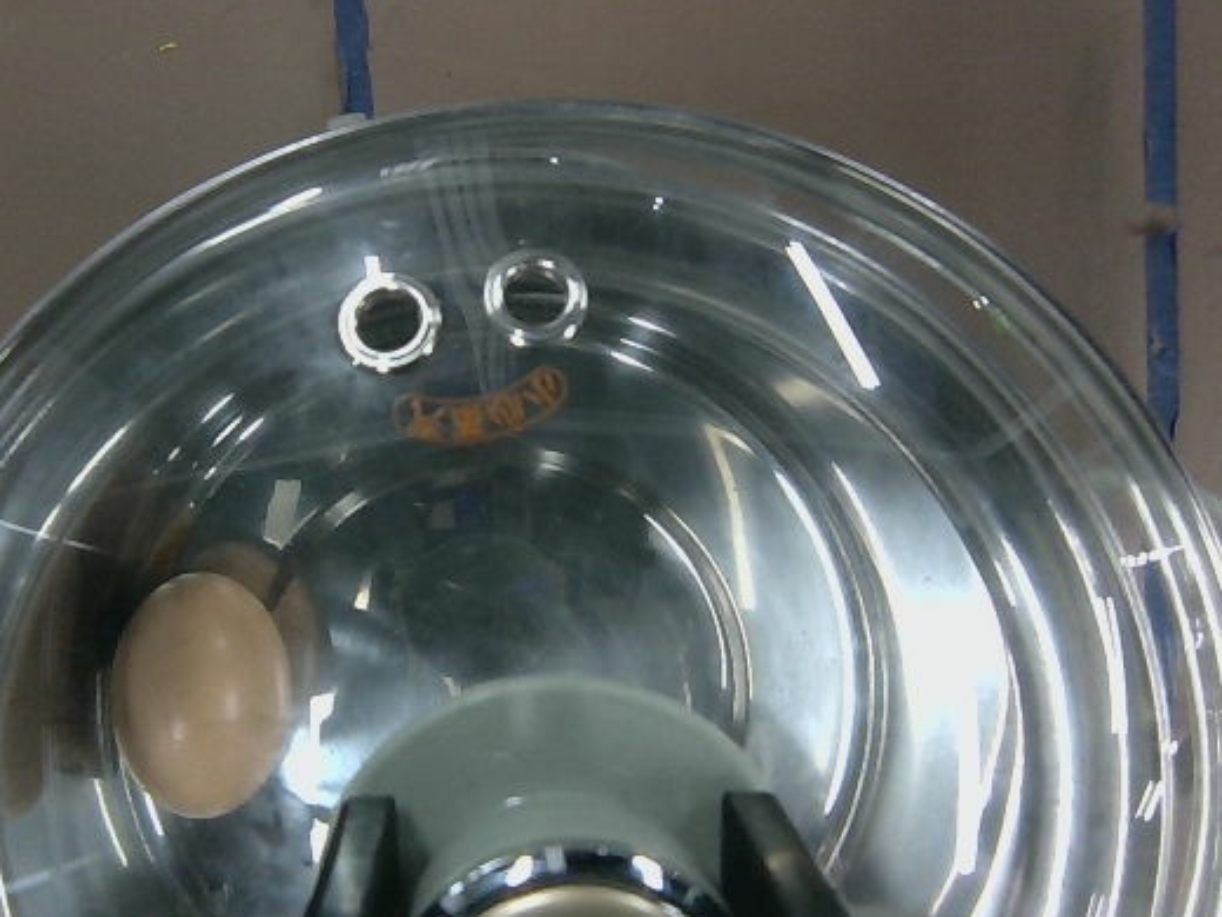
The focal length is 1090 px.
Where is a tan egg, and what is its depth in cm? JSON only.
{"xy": [200, 685], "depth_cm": 24.4}
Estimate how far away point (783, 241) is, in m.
0.195
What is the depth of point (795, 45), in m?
0.321
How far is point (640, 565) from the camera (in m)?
0.272
